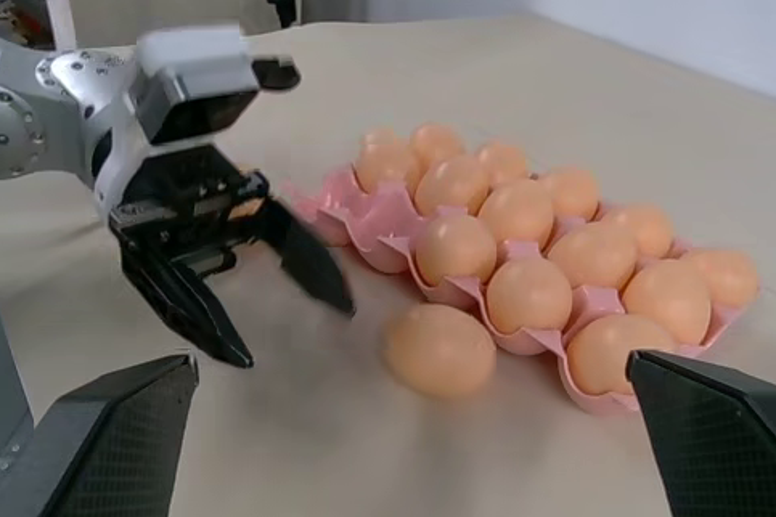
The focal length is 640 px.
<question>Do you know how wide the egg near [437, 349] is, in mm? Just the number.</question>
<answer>52</answer>
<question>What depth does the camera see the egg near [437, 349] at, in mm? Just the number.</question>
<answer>291</answer>
